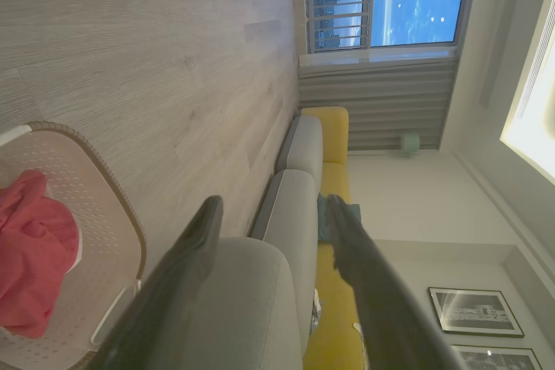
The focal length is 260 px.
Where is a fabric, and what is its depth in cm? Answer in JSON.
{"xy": [333, 115], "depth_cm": 306.0}
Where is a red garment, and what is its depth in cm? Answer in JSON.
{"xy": [10, 251], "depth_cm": 28.4}
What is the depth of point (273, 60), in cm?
209.1
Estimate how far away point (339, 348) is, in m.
1.423
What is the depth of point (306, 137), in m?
2.449
